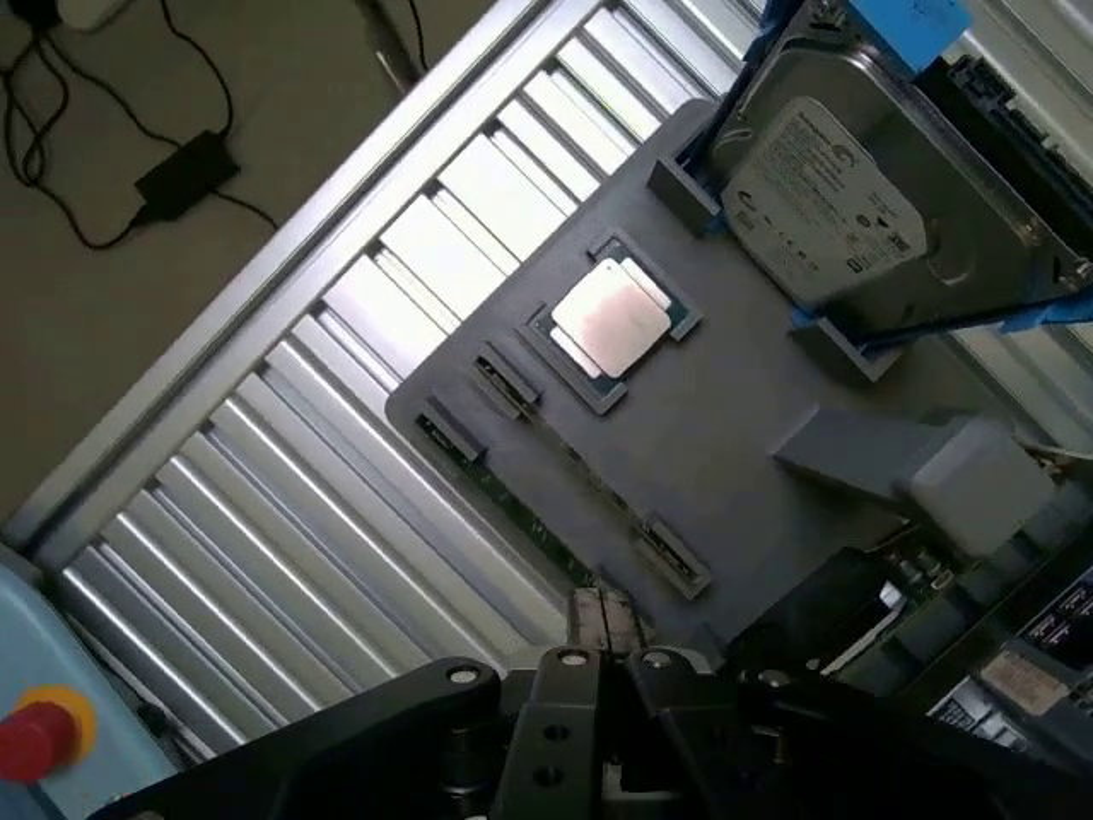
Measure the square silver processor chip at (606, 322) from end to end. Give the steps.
Actual size ~ 4.9 cm
Opposite edges: (572, 357), (651, 278)
Size in pixels = sqrt((651 - 572)**2 + (357 - 278)**2) = 112 px
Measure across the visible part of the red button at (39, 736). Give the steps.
Actual size ~ 3.0 cm
Opposite edges: (39, 702), (39, 779)
Size in pixels = 779 - 702 = 77 px
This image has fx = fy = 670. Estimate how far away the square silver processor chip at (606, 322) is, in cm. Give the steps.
Distance from the camera = focal length * actual size / size in pixels = 670 * 4.9 / 112 = 29.3 cm
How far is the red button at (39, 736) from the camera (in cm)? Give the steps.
Distance from the camera = focal length * actual size / size in pixels = 670 * 3.0 / 77 = 26.1 cm
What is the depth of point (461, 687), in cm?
10.0
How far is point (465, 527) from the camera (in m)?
0.324
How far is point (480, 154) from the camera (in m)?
0.315
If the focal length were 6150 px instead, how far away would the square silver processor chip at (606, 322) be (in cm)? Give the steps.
Distance from the camera = focal length * actual size / size in pixels = 6150 * 4.9 / 112 = 269.1 cm
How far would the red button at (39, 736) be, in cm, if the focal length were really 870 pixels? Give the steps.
Distance from the camera = focal length * actual size / size in pixels = 870 * 3.0 / 77 = 33.9 cm
